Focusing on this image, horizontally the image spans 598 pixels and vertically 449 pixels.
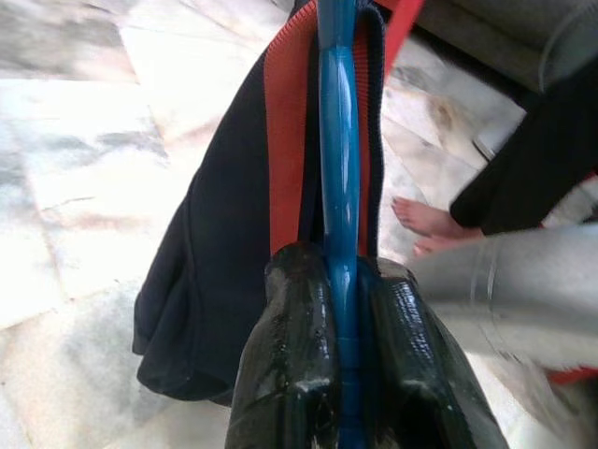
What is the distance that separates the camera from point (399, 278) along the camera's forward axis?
0.249 feet

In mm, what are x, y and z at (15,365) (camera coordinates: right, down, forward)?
(-467, 226, 618)

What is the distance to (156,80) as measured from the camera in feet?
3.316

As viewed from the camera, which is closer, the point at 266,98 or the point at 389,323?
the point at 389,323

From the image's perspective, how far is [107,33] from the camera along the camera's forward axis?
41.46 inches

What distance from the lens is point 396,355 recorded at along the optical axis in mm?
62

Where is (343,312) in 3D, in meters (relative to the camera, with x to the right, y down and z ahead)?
(0.009, 0.018, 0.080)

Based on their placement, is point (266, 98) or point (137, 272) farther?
point (137, 272)

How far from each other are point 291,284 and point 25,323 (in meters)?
0.762

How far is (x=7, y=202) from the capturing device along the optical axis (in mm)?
748

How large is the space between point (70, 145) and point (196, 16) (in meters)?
0.623

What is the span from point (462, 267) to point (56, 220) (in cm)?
76.8

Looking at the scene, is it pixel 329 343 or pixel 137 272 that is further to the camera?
pixel 137 272

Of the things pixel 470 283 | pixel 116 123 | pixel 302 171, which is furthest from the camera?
pixel 116 123

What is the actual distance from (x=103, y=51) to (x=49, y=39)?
129 mm

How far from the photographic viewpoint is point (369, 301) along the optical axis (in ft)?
0.246

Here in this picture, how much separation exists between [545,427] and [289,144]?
1.113m

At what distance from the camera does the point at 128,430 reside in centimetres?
61.7

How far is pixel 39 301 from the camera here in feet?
2.211

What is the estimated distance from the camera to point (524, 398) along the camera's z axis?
0.937 metres

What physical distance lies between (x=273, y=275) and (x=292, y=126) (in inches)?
1.85

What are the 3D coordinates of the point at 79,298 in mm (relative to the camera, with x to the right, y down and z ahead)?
(-407, 133, 693)

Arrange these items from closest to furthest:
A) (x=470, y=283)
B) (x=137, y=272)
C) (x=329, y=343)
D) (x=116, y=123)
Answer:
(x=329, y=343)
(x=470, y=283)
(x=137, y=272)
(x=116, y=123)
